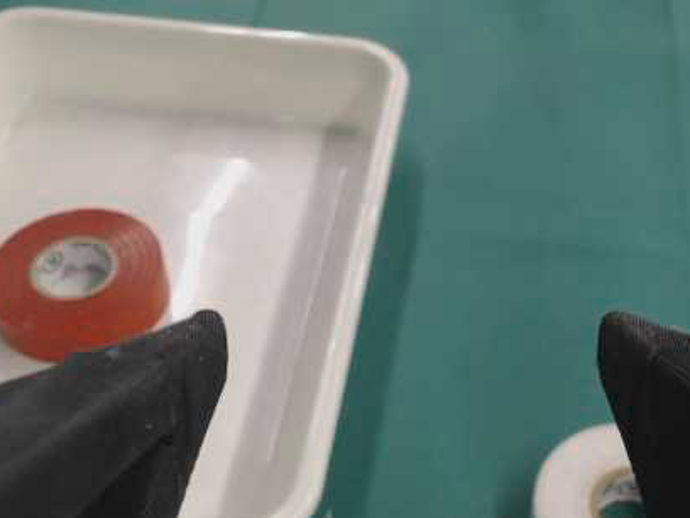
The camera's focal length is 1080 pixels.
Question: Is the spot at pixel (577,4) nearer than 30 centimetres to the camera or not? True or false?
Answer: false

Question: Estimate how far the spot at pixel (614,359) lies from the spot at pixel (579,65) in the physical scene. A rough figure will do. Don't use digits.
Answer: forty-seven centimetres

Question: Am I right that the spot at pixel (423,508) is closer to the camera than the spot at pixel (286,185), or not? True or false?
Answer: true

